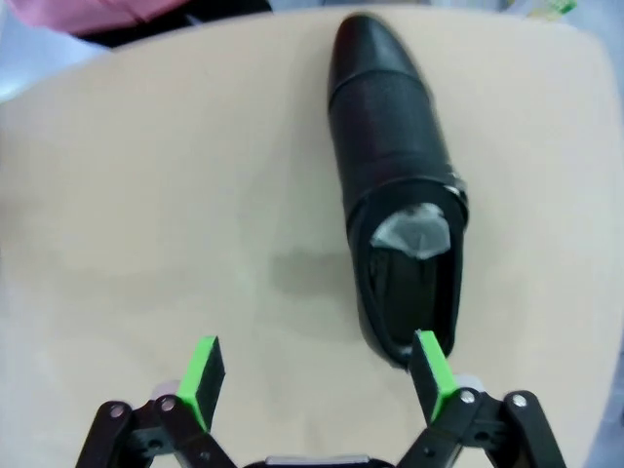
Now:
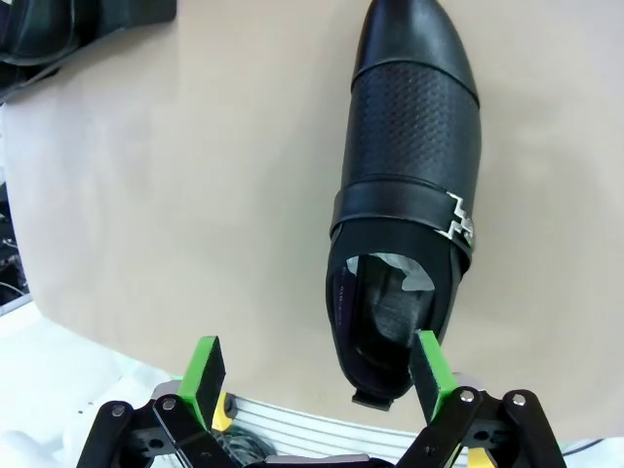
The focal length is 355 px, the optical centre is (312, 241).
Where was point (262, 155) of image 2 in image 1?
[70, 367]
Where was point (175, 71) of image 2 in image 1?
[7, 295]
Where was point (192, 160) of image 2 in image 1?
[31, 362]
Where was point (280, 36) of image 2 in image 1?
[62, 284]
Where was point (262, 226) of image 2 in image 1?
[82, 412]
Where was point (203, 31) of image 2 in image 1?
[18, 268]
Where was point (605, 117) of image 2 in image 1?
[300, 333]
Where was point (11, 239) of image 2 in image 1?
out of view
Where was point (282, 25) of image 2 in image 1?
[62, 275]
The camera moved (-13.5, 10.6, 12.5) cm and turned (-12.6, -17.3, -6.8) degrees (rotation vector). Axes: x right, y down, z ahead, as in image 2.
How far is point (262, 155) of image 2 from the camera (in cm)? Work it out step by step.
Same point in image 1: (70, 367)
Lens distortion: too large to triangulate
Estimated depth ≈ 28.4 cm
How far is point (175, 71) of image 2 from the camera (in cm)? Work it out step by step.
Same point in image 1: (7, 295)
Lens distortion: too large to triangulate
Estimated depth ≈ 29.0 cm
